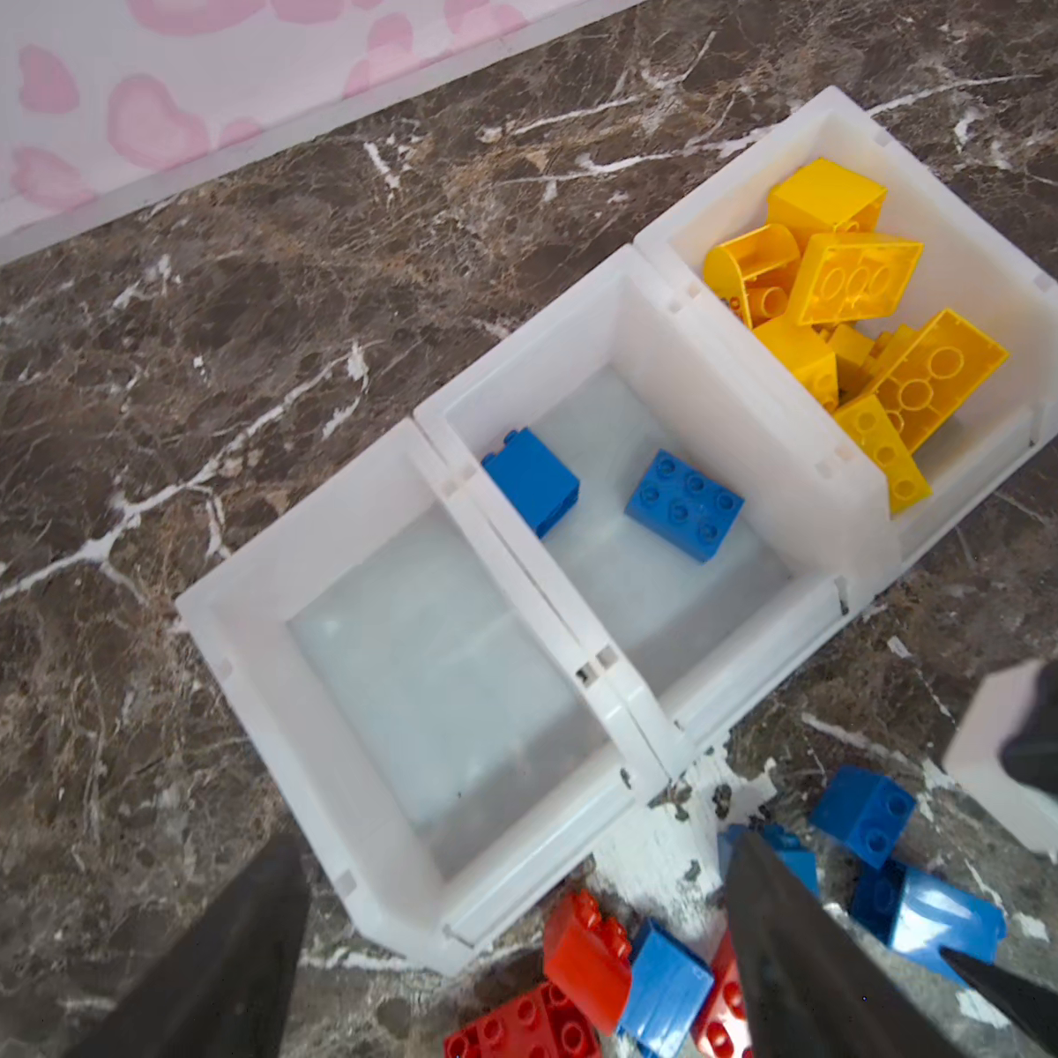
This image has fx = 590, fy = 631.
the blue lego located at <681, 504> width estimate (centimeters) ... 4.7
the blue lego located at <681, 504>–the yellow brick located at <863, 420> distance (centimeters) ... 8.4
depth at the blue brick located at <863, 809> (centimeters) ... 24.2
